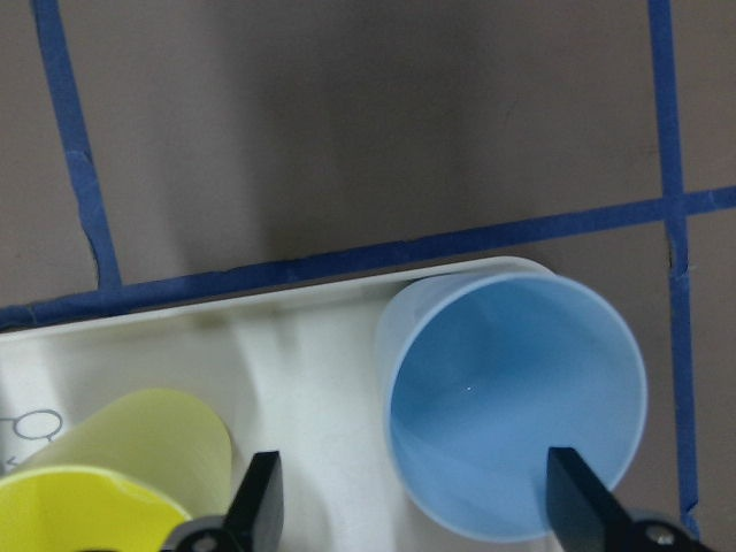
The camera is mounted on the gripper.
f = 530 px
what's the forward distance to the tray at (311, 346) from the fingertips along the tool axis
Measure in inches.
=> 2.5 inches
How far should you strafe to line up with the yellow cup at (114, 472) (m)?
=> Left by 0.079 meters
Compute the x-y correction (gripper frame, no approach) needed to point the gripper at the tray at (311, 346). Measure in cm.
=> Left by 3.8 centimeters / up by 2.2 centimeters
